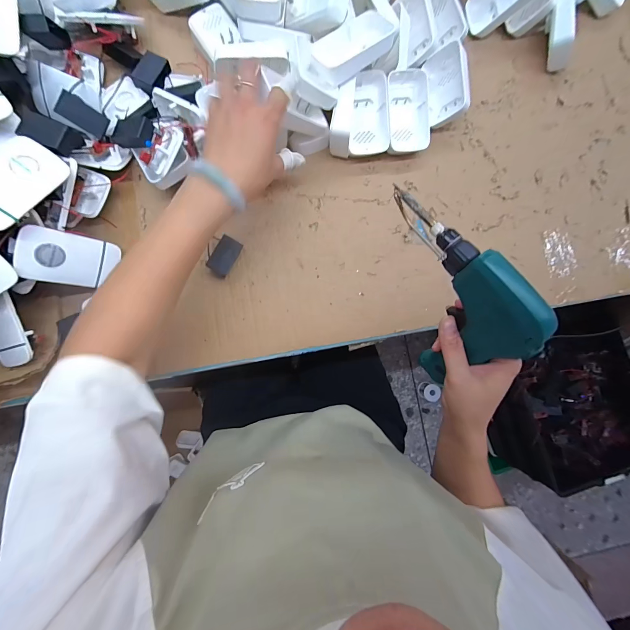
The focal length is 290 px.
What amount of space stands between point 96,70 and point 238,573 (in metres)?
0.587

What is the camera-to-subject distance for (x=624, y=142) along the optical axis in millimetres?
439

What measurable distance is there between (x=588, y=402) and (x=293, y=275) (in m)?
0.952

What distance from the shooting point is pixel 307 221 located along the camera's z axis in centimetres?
41.3

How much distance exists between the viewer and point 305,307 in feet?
1.323

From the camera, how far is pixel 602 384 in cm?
78.7

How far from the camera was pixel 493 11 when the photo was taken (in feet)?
1.409

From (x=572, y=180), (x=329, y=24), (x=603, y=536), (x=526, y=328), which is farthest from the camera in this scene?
(x=603, y=536)

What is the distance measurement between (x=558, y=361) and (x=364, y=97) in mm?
865

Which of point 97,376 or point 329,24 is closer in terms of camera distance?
point 97,376

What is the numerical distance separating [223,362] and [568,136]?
60.3 cm

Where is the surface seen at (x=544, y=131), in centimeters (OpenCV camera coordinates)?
(34.4, -27.5, 44.2)

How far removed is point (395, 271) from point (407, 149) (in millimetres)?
171

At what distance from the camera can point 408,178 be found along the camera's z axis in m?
0.426

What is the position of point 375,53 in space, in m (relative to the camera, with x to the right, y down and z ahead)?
(0.074, -0.318, 0.358)

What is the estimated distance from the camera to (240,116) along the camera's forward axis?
289 mm

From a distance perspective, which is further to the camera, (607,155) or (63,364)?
(607,155)

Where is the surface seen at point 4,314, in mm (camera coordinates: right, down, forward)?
(-342, -1, 324)

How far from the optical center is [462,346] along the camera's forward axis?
0.950ft

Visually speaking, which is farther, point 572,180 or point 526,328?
point 572,180

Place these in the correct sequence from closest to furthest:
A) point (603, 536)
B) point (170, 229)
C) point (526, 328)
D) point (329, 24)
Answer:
point (526, 328) → point (170, 229) → point (329, 24) → point (603, 536)

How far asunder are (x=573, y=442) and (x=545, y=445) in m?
0.159

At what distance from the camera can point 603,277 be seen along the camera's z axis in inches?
16.93
